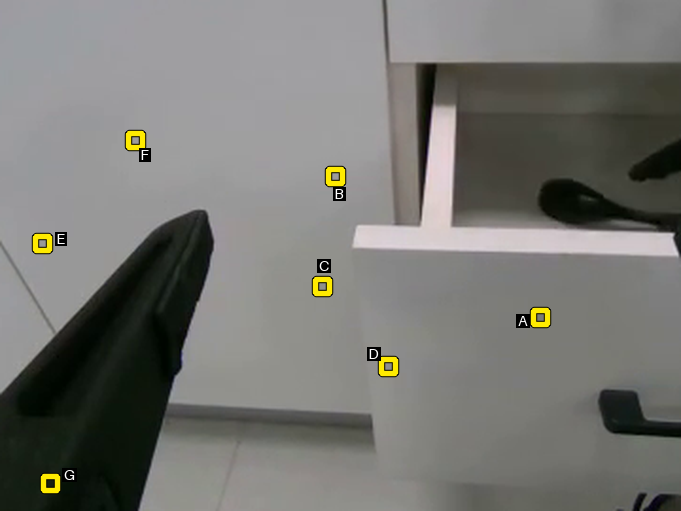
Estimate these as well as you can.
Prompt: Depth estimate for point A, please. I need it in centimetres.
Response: About 31.6 centimetres.

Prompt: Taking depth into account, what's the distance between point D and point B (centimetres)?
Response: About 21.0 centimetres.

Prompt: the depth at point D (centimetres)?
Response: About 35.5 centimetres.

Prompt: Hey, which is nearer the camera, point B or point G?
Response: Point G.

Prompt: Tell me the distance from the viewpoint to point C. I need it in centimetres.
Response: About 59.9 centimetres.

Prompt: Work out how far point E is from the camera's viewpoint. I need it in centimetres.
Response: About 62.4 centimetres.

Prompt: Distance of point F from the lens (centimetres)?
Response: About 52.9 centimetres.

